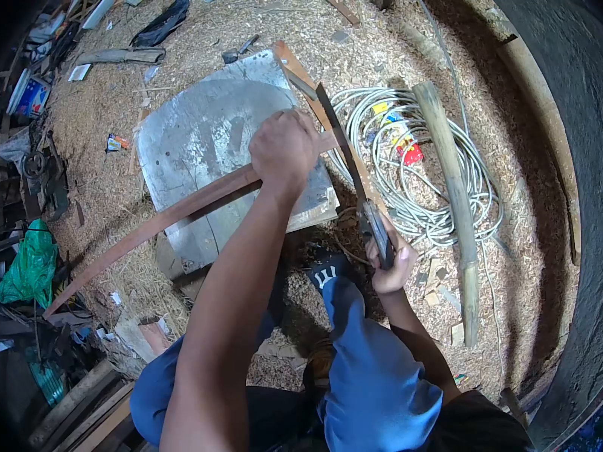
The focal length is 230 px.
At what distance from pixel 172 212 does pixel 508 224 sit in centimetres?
79.2

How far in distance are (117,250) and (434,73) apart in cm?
85.7

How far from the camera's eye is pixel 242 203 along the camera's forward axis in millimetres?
369

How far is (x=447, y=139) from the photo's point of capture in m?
0.381

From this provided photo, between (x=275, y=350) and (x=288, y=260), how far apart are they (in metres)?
0.344

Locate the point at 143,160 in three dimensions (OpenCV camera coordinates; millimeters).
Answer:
(-305, -126, 358)

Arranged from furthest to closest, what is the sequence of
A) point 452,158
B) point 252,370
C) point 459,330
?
point 252,370, point 459,330, point 452,158

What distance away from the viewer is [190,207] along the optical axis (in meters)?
0.357

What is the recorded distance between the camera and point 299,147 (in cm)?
29.1

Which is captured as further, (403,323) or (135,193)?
(135,193)

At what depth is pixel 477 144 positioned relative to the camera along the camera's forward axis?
443 mm

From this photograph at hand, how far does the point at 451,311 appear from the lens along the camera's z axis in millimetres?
570

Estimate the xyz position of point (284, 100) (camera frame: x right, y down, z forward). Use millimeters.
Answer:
(-30, -202, 336)

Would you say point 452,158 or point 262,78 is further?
point 452,158

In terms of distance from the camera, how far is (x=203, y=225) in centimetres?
38.0

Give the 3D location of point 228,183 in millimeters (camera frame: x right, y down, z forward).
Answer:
(-114, -67, 348)

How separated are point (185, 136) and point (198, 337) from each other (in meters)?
0.331

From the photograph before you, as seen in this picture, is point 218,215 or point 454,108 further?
point 454,108

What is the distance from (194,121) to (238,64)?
125 millimetres

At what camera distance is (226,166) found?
36.0 cm

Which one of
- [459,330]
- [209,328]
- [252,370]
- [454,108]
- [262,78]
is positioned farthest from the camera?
[252,370]

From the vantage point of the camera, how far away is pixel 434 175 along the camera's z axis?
19.99 inches

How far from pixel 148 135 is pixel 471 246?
2.419 feet
